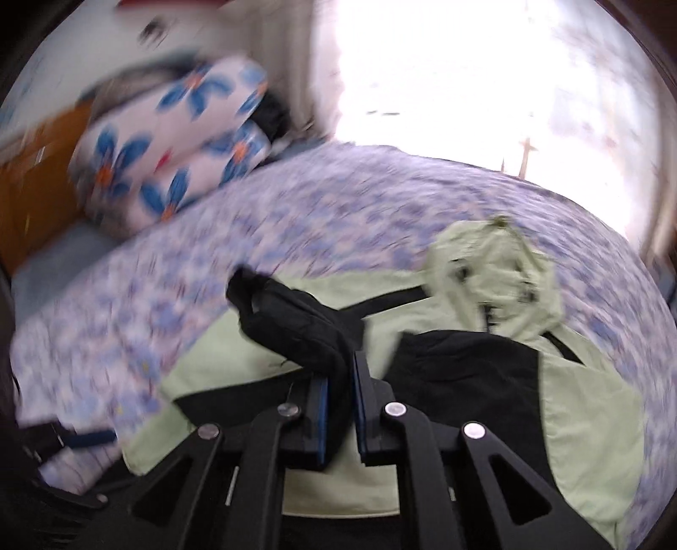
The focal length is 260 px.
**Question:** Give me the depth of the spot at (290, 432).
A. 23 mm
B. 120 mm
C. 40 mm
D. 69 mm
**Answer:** D. 69 mm

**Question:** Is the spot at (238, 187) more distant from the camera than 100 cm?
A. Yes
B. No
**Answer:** B. No

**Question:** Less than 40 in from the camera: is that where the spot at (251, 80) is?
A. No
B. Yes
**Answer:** B. Yes

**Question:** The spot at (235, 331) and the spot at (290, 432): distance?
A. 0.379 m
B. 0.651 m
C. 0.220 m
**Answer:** C. 0.220 m

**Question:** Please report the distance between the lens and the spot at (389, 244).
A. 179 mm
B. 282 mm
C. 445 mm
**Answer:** C. 445 mm

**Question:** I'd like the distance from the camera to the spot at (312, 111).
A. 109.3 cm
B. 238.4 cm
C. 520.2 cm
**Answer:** A. 109.3 cm

